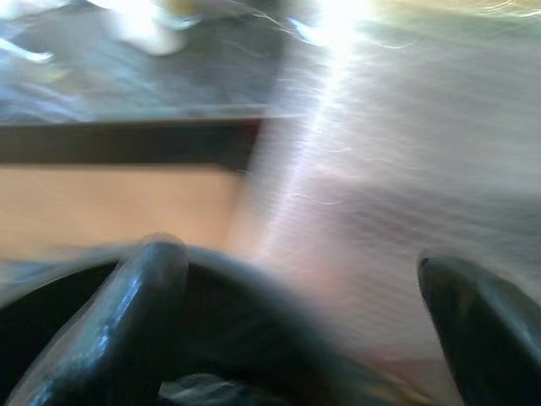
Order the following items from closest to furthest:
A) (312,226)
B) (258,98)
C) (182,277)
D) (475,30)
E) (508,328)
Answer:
(508,328), (182,277), (475,30), (312,226), (258,98)

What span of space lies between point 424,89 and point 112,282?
0.135m

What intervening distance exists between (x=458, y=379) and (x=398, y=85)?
0.110 m

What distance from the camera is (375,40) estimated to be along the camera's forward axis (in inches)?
5.32

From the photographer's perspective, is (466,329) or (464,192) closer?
(466,329)

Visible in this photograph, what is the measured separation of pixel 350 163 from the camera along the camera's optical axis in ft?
0.551

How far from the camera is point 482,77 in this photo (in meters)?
0.139

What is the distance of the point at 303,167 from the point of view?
0.193 m

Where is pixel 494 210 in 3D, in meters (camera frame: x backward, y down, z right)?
(-0.159, 0.004, 0.102)

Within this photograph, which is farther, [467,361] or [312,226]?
[312,226]

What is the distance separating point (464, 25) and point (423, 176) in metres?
0.064

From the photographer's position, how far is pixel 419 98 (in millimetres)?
144

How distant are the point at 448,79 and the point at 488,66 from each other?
0.015m

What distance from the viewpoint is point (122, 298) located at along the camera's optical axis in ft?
0.216

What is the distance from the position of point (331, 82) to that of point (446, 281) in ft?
0.335

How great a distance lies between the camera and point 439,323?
0.089 m

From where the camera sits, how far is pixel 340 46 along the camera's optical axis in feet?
0.470

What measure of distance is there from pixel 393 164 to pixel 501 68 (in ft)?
0.184

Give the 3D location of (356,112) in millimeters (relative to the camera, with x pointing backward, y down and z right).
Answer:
(-154, -40, 37)

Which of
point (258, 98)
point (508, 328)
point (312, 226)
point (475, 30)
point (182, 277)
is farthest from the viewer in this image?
point (258, 98)

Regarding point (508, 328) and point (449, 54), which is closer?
point (508, 328)

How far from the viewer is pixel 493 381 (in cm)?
6.8

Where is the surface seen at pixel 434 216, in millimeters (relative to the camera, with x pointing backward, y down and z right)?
(-166, 7, 78)
